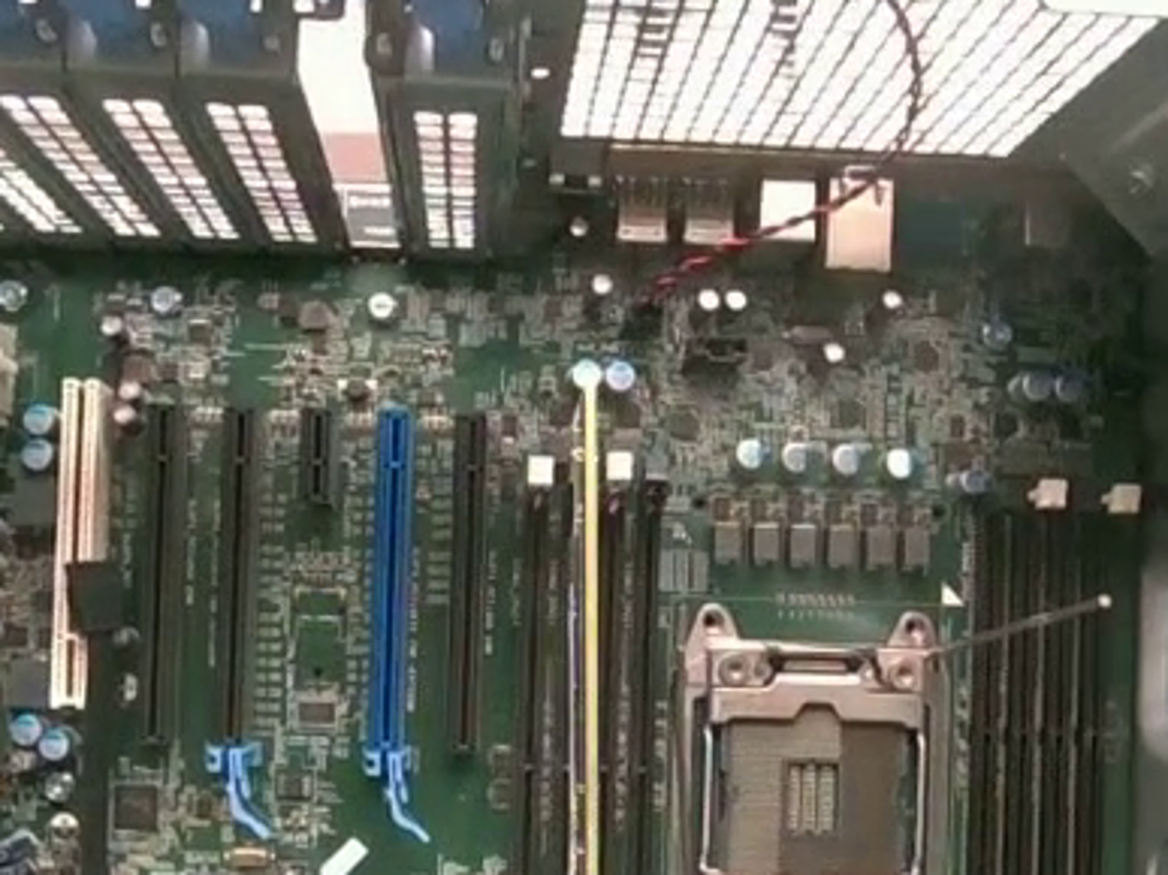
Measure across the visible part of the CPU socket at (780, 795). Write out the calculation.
Physical size ≈ 7.6 cm
Edge pixels: (674, 795), (946, 795)
Size in the image = 946 - 674 = 272 px
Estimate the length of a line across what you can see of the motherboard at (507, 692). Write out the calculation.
Physical size ≈ 30.8 cm
Edge pixels: (6, 705), (1131, 676)
Size in the image = sqrt((1131 - 6)^2 + (705 - 676)^2) = 1125 px
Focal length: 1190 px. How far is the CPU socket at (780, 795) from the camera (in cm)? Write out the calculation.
Depth = focal length * physical size / size in the image = 1190 * 7.6 / 272 = 33.2 cm
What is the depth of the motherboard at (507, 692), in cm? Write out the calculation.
Depth = focal length * physical size / size in the image = 1190 * 30.8 / 1125 = 32.6 cm
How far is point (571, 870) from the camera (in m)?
0.303
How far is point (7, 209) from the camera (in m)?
0.293
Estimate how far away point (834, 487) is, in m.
0.328
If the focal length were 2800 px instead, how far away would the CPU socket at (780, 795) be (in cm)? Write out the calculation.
Depth = focal length * physical size / size in the image = 2800 * 7.6 / 272 = 78.2 cm
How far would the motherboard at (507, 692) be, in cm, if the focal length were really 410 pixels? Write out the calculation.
Depth = focal length * physical size / size in the image = 410 * 30.8 / 1125 = 11.2 cm
